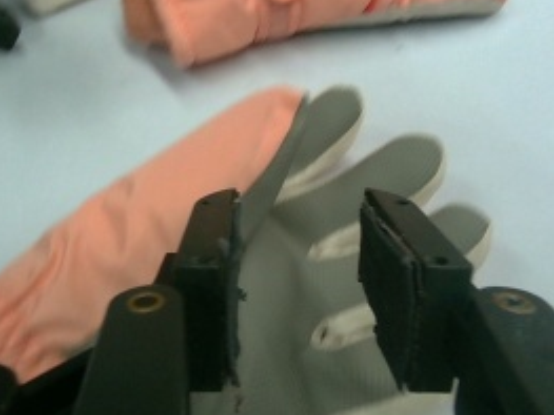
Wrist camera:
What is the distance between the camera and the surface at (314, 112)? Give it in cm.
about 20.8 cm
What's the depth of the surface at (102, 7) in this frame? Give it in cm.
about 25.7 cm
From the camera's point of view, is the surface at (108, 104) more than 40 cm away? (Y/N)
N
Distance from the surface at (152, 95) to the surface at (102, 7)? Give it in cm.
about 7.9 cm
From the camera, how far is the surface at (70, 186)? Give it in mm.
about 197 mm
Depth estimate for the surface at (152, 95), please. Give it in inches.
about 8.8 in
